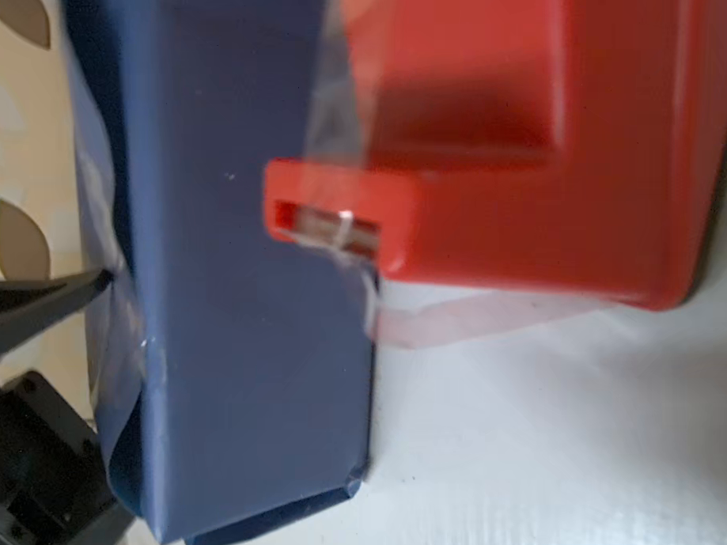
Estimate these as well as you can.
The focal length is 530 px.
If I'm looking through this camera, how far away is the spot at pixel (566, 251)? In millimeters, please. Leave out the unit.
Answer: 79
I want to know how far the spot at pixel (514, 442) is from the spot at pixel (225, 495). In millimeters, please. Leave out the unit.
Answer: 92
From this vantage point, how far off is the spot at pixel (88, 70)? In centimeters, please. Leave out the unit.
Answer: 15.2
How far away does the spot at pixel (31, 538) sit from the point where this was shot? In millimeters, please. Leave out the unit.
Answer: 227
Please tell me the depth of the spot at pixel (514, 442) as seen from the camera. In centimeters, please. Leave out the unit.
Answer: 13.3
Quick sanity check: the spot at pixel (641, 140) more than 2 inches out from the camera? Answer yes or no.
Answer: yes
